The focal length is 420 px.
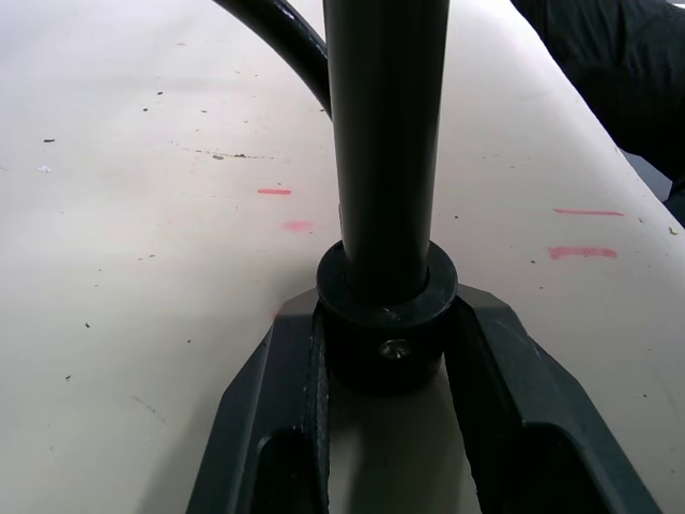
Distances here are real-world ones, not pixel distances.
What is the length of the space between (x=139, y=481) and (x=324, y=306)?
0.164 feet

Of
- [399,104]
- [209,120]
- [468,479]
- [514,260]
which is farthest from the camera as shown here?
[209,120]

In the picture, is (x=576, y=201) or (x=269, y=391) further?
(x=576, y=201)

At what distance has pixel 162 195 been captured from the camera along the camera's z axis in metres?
0.134

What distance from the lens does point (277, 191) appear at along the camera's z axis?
0.450 ft

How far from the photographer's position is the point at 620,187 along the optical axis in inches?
5.76

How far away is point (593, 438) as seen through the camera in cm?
5.8

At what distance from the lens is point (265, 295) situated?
0.361 feet

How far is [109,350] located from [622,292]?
0.135 meters

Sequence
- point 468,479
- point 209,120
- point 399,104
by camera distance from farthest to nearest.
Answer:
point 209,120 → point 468,479 → point 399,104

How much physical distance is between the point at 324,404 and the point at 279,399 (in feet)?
0.050

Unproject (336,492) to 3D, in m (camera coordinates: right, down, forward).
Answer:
(-0.001, 0.045, 0.080)

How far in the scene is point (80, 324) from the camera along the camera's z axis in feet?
0.339

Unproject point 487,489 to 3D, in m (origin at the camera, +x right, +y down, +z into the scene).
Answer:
(0.023, 0.038, 0.068)

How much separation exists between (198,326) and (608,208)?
13.4 centimetres

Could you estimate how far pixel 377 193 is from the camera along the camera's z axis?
2.53 inches

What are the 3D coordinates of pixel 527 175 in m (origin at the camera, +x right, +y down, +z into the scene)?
(0.067, -0.030, 0.152)

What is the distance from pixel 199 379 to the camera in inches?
3.70

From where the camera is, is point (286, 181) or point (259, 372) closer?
point (259, 372)

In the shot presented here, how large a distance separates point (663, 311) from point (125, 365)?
0.137 m

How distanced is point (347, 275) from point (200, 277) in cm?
5.2

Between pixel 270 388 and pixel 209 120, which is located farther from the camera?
pixel 209 120

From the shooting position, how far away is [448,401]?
91 millimetres
